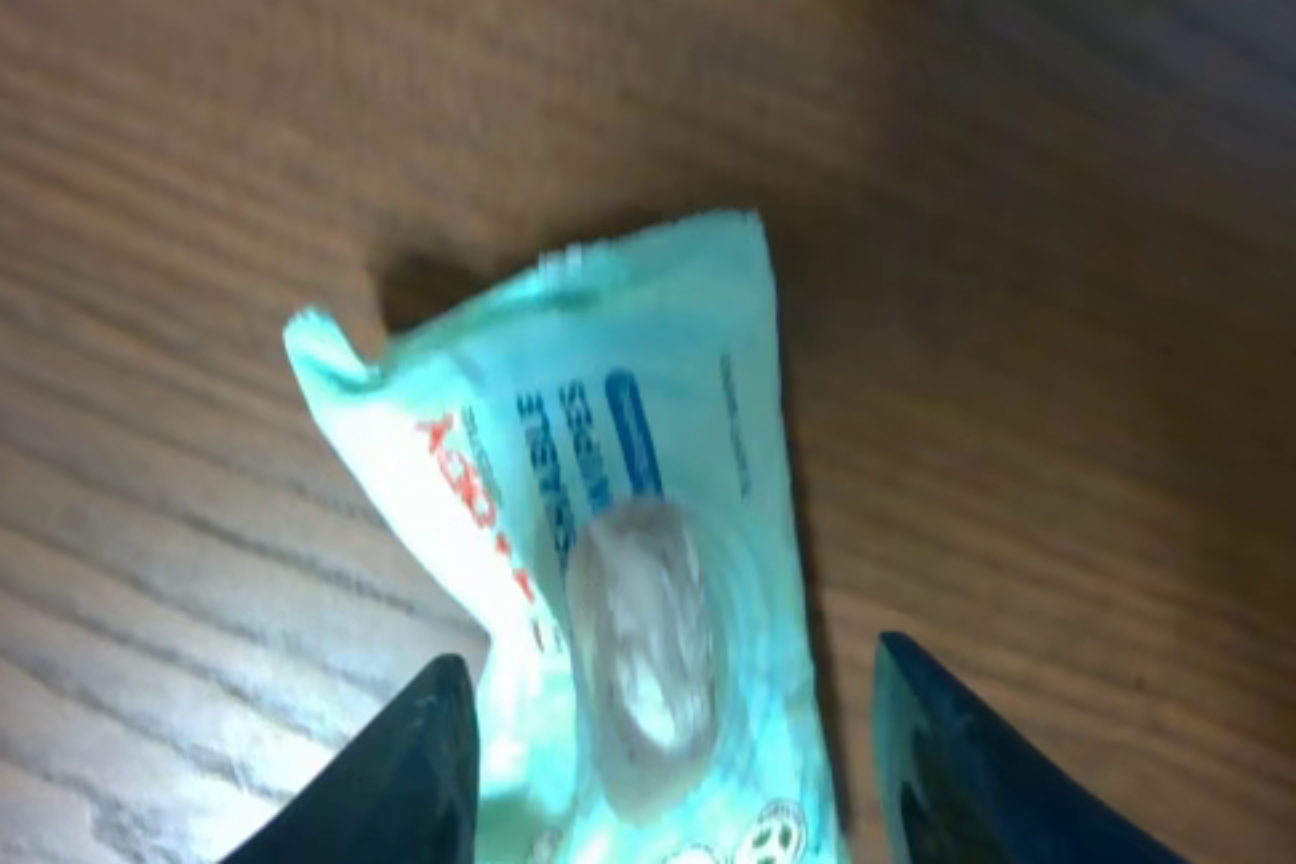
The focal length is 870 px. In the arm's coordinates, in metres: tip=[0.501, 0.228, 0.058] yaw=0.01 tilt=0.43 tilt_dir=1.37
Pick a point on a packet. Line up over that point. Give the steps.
Packet: at (558, 433)
Spot straight below the gripper: (635, 651)
Offset right in the picture ≈ -0.012 m
Offset up in the picture ≈ 0.030 m
Picture right, in the arm's axes = (cos(yaw), sin(yaw)) = (cos(0.01), sin(0.01)) = (1.000, 0.010)
Picture up, in the arm's axes = (-sin(yaw), cos(yaw)) = (-0.010, 1.000)
Move = offset right * picture right + offset up * picture up = -0.012 * (1.000, 0.010) + 0.030 * (-0.010, 1.000) = (-0.012, 0.030) m
Target = tip + move = (0.501, 0.228) + (-0.012, 0.030) = (0.489, 0.258) m
Distance to move = sqrt((-0.012)^2 + 0.030^2) = 0.032 m
Lined up to begin with (within 0.02 m)? 0.032 >= 0.02, so no
